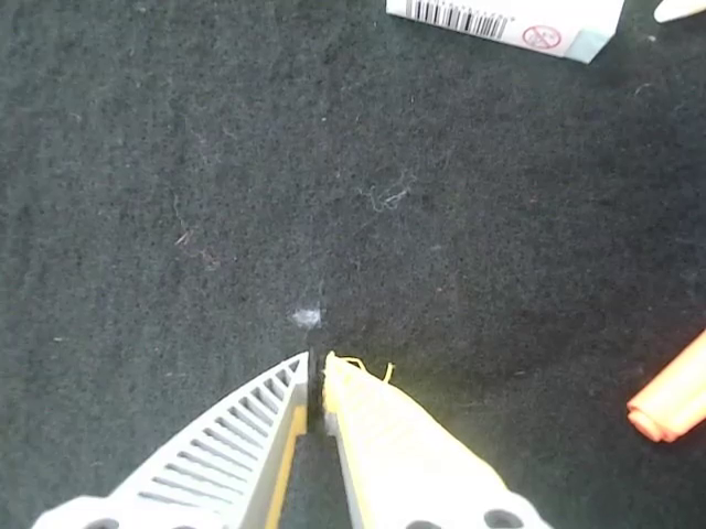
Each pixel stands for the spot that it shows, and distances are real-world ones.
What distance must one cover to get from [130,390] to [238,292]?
4.3 centimetres

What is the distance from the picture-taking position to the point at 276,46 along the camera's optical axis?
0.155 metres

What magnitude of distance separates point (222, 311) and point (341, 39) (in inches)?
3.49

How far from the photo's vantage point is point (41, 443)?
0.150 m

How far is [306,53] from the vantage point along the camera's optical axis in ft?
0.506

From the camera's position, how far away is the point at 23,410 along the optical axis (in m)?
0.152

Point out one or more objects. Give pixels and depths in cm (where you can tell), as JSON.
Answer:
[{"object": "marker", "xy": [671, 392], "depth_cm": 11.6}, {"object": "eraser", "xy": [509, 14]}]

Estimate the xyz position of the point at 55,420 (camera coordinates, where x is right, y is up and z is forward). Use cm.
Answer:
(-8.5, -4.8, 15.0)

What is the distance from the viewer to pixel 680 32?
0.143m

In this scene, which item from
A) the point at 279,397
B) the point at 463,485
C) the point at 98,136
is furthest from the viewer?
the point at 98,136

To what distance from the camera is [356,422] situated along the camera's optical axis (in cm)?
10.1

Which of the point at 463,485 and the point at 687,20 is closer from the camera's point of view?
the point at 463,485

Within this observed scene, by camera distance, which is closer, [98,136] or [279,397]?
[279,397]

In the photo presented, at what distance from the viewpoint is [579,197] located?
0.143 metres

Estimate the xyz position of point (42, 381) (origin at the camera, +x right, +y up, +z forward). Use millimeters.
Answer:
(-90, -37, 152)

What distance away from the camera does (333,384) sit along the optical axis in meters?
0.117

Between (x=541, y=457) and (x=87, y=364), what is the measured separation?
133mm

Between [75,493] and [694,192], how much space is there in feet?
0.641
